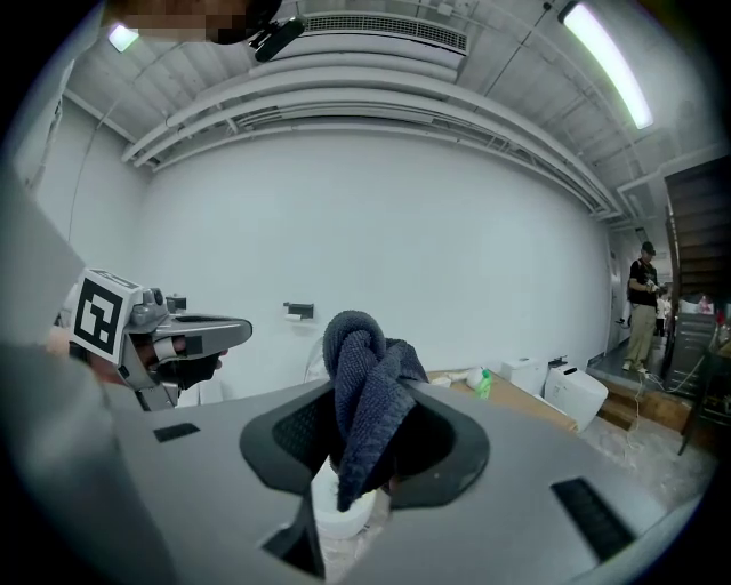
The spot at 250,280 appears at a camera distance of 103.6 cm.
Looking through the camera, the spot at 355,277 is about 108.1 cm away.
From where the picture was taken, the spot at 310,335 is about 106.7 cm away.
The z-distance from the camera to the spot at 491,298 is 114.4 cm.
